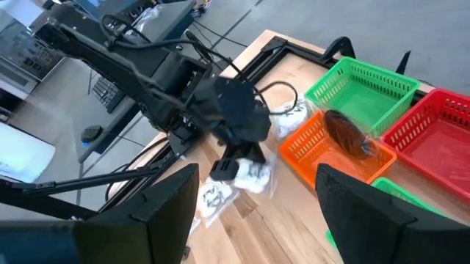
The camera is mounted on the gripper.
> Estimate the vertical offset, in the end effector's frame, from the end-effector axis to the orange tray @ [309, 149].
5.2 in down
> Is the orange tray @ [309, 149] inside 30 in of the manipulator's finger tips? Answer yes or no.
yes
